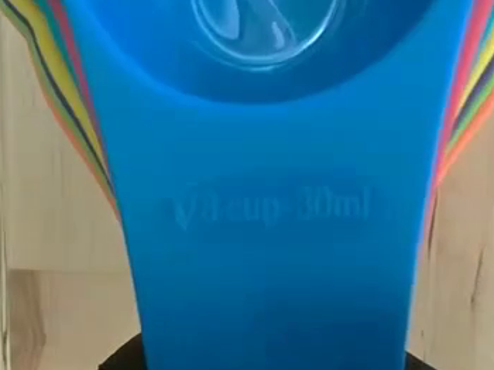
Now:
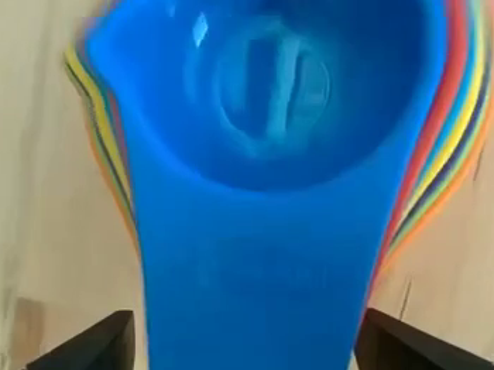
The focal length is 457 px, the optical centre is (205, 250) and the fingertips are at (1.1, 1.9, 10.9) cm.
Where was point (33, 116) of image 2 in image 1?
out of view
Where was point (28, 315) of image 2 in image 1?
[24, 287]
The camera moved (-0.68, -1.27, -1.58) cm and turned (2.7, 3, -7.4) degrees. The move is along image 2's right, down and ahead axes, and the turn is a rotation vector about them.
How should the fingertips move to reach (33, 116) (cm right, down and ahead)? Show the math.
Match in image 1: out of view, so can't triangulate
Depth ≈ 16.2 cm
Right of the camera = (x − centre x) × depth / focal length = (33 − 205) × 16.2 / 457 = -6.1 cm
Down from the camera = (y − centre y) × depth / focal length = (116 − 250) × 16.2 / 457 = -4.8 cm
From the fingertips = (right, down, depth) − fingertips = (-6.1, -4.8, 16.2) − (1.1, 1.9, 10.9) = (-7.2, -6.7, 5.3) cm
If I closed now, would that point be between the fingertips? no
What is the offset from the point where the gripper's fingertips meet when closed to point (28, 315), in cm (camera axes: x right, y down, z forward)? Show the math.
Match in image 1: (24, 287)
Lens distortion: small
Without the rotation = (24, 287) rotated by (-2.7, -3, 7.4) degrees = (-10, 284)
Shift in x = -10 − 28 = -38 px
Pixels from centre = -10 − 205 = -215 px
Depth = (focal length × move right − pixels from centre × move ahead) / shift = (457 × (-0.68) − (-215) × (-1.58)) / (-38) = (-310.76 − 339.7) / (-38) = -650.46 / (-38) = 17.1 cm
Right of the camera = (x − centre x) × depth / focal length = (28 − 205) × 17.1 / 457 = -6.6 cm
Down from the camera = (y − centre y) × depth / focal length = (315 − 250) × 17.1 / 457 = 2.4 cm
From the fingertips = (right, down, depth) − fingertips = (-6.6, 2.4, 17.1) − (1.1, 1.9, 10.9) = (-7.7, 0.5, 6.2) cm
If I closed now, would that point be between the fingertips? no
